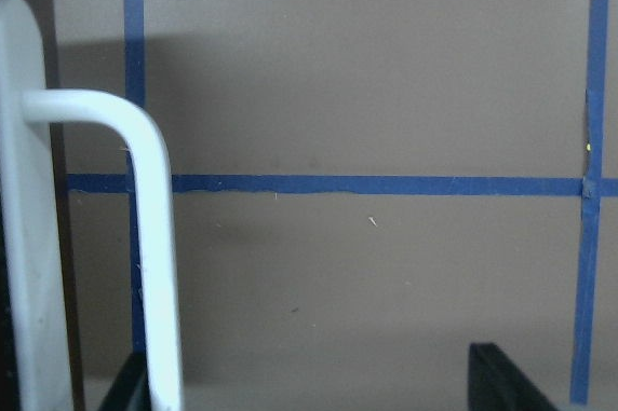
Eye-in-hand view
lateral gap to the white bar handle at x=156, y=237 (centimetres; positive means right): -4.7
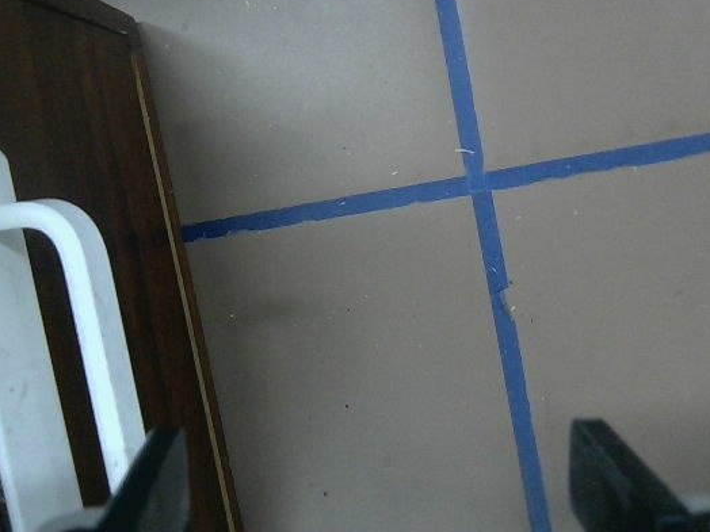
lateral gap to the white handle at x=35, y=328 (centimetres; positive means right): -10.3
